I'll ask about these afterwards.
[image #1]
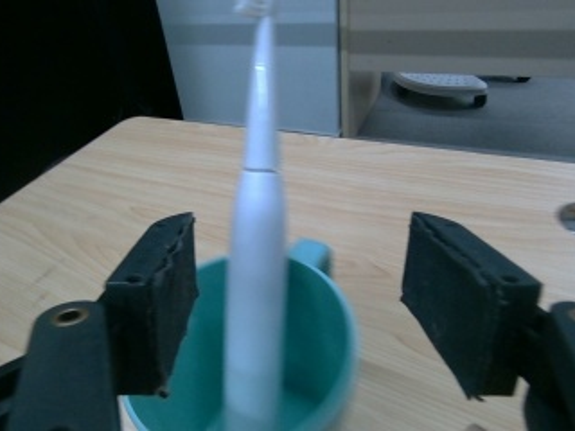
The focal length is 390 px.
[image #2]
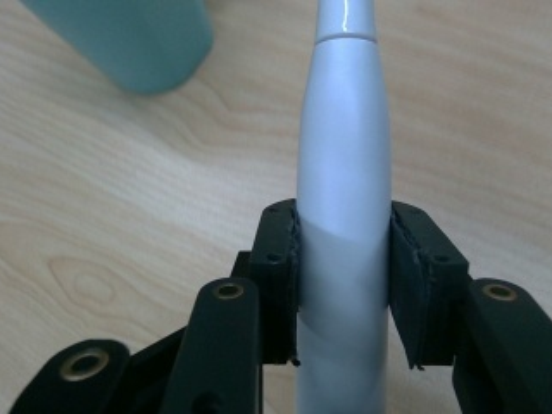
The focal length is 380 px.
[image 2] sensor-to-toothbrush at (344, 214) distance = 8.9 cm
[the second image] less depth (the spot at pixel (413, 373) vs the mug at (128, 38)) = The spot at pixel (413, 373)
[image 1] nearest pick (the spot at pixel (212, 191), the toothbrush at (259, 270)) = The toothbrush at (259, 270)
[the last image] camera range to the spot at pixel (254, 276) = 7.6 cm
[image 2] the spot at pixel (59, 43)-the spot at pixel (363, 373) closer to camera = The spot at pixel (363, 373)
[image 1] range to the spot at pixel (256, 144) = 15.7 cm
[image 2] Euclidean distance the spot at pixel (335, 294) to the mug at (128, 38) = 17.7 cm
